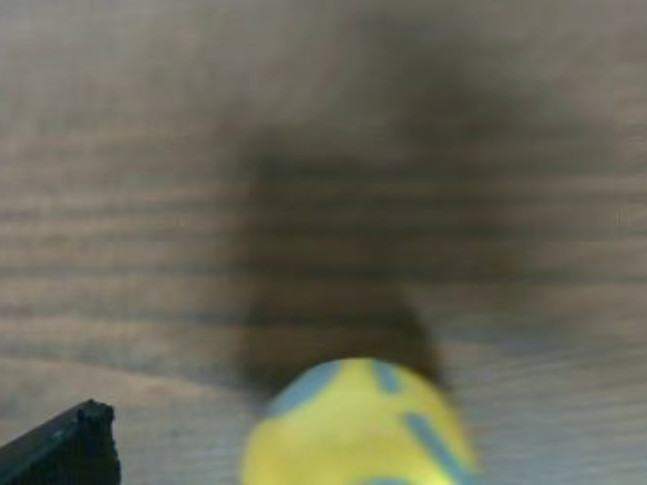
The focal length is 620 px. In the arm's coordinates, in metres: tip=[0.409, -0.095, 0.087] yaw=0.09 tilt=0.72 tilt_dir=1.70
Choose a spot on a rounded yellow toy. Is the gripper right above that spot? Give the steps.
Rounded yellow toy: at (360, 459)
Where the gripper would land: (376, 426)
Offset right in the image ≈ -0.003 m
Offset up in the image ≈ -0.006 m
Image right, in the arm's axes = (cos(yaw), sin(yaw)) = (cos(0.09), sin(0.09)) = (0.996, 0.090)
Image up, in the arm's axes = (-sin(yaw), cos(yaw)) = (-0.090, 0.996)
Move = offset right × image right + offset up × image up = -0.003 × (0.996, 0.090) + (-0.006) × (-0.090, 0.996) = (-0.002, -0.006) m
Target = tip + move = (0.409, -0.095) + (-0.002, -0.006) = (0.407, -0.101) m
Distance to move = √((-0.002)² + (-0.006)²) = 0.006 m
Lined up (within 0.02 m)? 0.006 < 0.02, so yes
